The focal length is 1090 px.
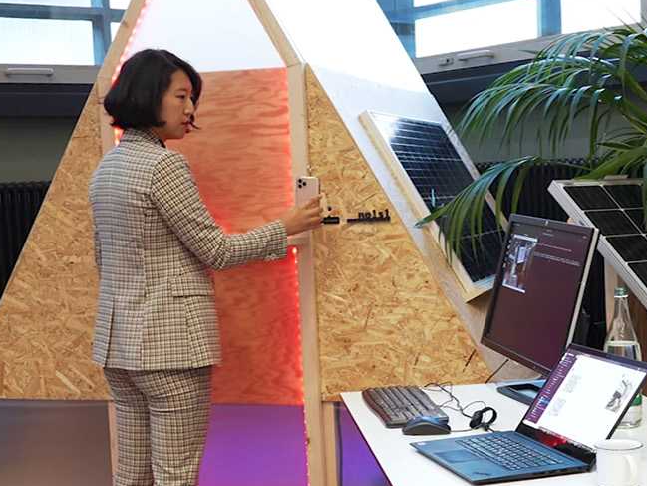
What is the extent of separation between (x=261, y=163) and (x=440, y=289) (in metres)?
0.73

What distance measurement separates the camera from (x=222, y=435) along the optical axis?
3.84 metres

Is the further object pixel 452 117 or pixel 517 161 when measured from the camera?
pixel 452 117

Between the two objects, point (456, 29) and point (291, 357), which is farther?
point (456, 29)

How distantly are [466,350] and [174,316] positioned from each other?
36.2 inches

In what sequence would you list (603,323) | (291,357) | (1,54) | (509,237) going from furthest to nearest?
1. (1,54)
2. (603,323)
3. (291,357)
4. (509,237)

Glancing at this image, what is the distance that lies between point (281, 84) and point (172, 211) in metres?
0.68

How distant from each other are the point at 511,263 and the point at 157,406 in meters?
1.13

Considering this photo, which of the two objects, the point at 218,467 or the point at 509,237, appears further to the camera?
the point at 218,467

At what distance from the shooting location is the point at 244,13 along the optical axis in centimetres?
365

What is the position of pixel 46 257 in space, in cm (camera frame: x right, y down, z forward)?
(-98, 5, 396)

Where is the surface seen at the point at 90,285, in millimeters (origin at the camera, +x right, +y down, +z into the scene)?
(-811, 151, 3889)

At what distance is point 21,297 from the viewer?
4014mm

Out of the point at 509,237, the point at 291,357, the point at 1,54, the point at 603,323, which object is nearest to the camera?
the point at 509,237

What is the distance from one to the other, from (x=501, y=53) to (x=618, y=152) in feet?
7.66

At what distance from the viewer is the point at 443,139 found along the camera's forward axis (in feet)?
14.0

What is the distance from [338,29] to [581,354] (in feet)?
6.45

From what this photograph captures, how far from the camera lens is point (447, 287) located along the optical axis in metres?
3.54

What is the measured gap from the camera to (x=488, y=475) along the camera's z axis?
2.18 metres

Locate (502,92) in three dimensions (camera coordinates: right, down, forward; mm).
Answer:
(573, -480, 3463)

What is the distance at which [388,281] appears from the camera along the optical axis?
3.53 m

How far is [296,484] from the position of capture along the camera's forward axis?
374 centimetres

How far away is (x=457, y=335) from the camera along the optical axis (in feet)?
11.3
